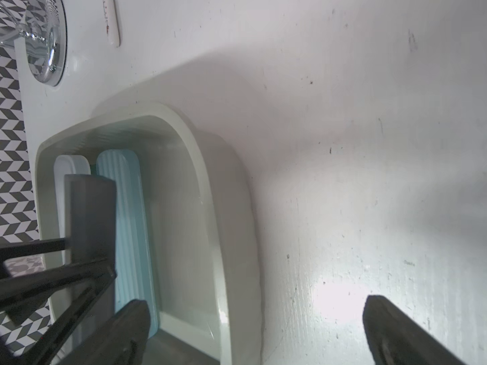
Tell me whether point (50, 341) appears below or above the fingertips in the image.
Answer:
Point (50, 341) appears below the fingertips in the image.
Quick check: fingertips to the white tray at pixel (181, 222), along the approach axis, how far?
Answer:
I'd say 113 mm.
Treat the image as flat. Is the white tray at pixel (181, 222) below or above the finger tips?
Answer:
The white tray at pixel (181, 222) appears above the finger tips in the image.
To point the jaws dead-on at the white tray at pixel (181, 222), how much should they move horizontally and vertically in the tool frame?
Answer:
Move the gripper 58 mm to the left and 47 mm down.
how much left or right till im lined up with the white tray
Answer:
Around 58 mm to the left.
